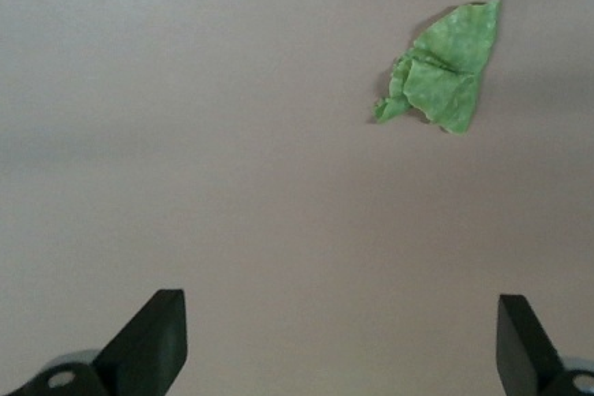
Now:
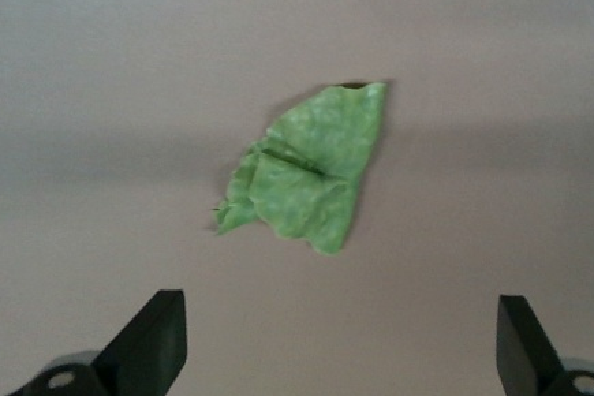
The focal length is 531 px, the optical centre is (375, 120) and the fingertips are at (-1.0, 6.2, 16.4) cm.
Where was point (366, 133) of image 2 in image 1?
[488, 37]
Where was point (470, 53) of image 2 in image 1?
out of view
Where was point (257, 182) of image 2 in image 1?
[410, 80]
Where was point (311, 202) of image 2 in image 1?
[451, 91]
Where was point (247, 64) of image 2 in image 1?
out of view
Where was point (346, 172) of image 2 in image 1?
[473, 68]
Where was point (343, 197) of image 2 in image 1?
[470, 88]
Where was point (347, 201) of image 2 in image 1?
[473, 91]
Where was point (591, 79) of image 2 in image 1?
out of view
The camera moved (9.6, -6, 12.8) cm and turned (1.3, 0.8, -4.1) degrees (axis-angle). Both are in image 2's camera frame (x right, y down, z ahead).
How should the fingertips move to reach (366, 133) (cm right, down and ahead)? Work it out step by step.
Match in image 1: (488, 37)
Lens distortion: small
Without the rotation = (488, 37) rotated by (-1.3, -0.8, 4.1) degrees = (485, 57)
Disparity in x = 485 - 366 = 119 px
Pixels from centre = 485 - 375 = 110 px
Depth = (focal length * move right - pixels from centre * move ahead) / disparity = (531 * 9.6 - 110 * 12.8) / 119 = (5097.6 - 1408) / 119 = 3689.6 / 119 = 31.0 cm
Right of the camera = (x - centre x) * depth / focal length = (366 - 375) * 31.0 / 531 = -0.5 cm
Down from the camera = (y - centre y) * depth / focal length = (133 - 120) * 31.0 / 531 = 0.8 cm
From the fingertips = (right, down, depth) - fingertips = (-0.5, 0.8, 31.0) - (-1.0, 6.2, 16.4) = (0.5, -5.4, 14.6) cm
Would closing now pinch that exact spot? no
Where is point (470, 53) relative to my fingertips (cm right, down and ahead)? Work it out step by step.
Match in image 1: out of view, so can't triangulate
Depth ≈ 32.0 cm
Right of the camera = (x - centre x) * depth / focal length = (470 - 375) * 32.0 / 531 = 5.7 cm
Down from the camera = (y - centre y) * depth / focal length = (53 - 120) * 32.0 / 531 = -4.0 cm
From the fingertips = (right, down, depth) - fingertips = (5.7, -4.0, 32.0) - (-1.0, 6.2, 16.4) = (6.7, -10.2, 15.6) cm
Would closing now pinch that exact spot? no
